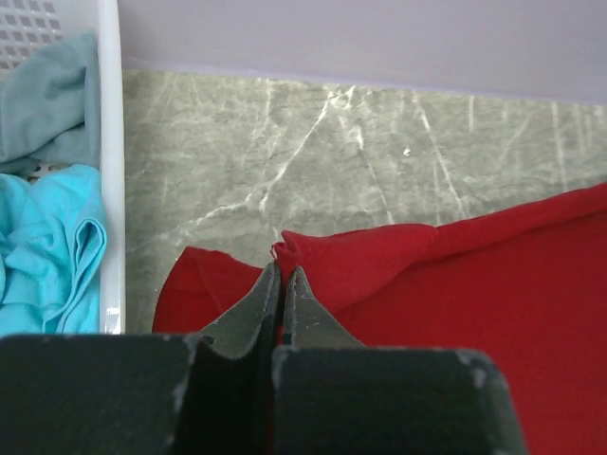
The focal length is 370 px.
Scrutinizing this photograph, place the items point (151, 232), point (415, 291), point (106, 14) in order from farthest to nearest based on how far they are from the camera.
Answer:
point (415, 291), point (151, 232), point (106, 14)

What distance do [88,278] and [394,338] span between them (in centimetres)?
26.3

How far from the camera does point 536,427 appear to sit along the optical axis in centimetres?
36.7

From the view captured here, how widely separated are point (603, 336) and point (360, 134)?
0.36 m

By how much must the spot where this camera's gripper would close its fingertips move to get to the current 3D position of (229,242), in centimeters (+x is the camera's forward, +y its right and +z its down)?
(20.5, -6.4, -0.6)

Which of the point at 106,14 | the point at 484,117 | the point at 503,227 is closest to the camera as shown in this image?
the point at 106,14

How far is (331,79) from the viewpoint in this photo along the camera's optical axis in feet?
1.47

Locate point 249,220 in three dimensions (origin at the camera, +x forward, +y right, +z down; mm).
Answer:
(367, -51, -9)

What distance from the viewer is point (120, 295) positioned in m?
0.22

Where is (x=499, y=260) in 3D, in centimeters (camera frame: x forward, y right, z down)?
(41.6, 22.3, 3.4)

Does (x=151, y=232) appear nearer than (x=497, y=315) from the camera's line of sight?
Yes

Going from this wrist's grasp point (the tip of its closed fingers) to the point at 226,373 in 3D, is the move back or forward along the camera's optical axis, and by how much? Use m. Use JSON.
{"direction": "back", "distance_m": 0.104}

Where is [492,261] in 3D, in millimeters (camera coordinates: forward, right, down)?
(413, 213, 35)

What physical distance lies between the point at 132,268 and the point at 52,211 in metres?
0.09

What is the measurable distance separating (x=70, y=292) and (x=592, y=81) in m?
0.68

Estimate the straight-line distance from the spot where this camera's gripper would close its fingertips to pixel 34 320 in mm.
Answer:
178

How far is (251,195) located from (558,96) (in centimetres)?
49.0

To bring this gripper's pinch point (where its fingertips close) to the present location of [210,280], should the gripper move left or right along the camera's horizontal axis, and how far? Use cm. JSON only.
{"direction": "left", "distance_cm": 7.1}

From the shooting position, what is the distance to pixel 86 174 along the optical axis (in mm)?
272

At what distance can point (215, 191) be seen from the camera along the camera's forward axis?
36.7 centimetres

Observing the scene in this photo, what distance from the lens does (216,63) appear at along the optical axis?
0.40 m

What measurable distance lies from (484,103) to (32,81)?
1.700 feet

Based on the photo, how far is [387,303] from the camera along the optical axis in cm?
36.1

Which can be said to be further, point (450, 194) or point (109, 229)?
point (450, 194)

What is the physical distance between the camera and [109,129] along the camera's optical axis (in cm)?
25.1

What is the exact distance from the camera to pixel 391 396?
0.100 feet
